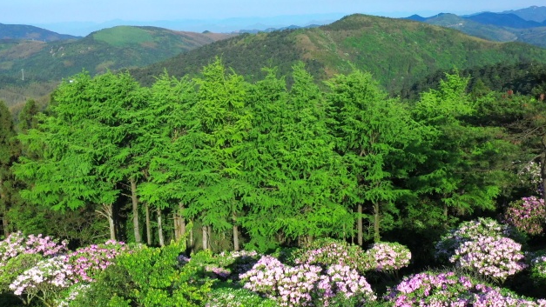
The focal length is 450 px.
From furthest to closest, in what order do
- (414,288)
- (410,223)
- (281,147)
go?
(410,223) → (281,147) → (414,288)

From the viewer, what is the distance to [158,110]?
66.7 feet

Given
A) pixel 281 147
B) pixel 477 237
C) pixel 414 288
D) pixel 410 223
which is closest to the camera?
pixel 414 288

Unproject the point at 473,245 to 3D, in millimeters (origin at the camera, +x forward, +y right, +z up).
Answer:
(13922, 6197, -2855)

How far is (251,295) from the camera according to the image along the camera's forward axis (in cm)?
1076

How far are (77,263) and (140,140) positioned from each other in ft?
25.3

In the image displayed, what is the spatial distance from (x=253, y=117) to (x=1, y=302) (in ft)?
38.4

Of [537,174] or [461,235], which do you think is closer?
[461,235]

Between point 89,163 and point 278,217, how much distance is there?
8.75 metres

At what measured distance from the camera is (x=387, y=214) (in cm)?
2288

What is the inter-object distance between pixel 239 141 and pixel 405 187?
9485 millimetres

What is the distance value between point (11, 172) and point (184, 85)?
1308 centimetres

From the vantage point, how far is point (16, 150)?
27160 mm

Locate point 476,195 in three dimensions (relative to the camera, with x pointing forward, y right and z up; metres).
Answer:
(21.95, 9.95, -2.04)

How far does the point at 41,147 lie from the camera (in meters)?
23.3

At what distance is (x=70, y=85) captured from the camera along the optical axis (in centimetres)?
2082

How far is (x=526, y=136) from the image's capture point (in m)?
15.9

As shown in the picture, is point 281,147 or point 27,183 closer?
point 281,147

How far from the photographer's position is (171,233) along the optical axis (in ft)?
89.9

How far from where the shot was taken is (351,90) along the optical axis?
2084cm

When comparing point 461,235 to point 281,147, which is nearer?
point 461,235

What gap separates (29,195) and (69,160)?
4.25 metres

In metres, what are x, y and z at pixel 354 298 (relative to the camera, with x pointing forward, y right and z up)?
(10.88, 1.98, -3.52)
